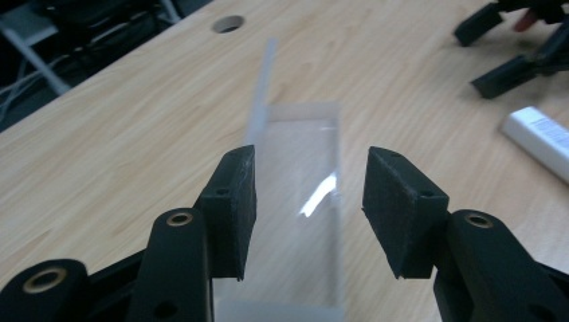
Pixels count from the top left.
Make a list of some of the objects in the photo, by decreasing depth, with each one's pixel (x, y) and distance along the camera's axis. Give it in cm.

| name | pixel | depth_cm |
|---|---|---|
| white rectangular box | [544, 138] | 20.0 |
| clear plastic box | [294, 267] | 19.5 |

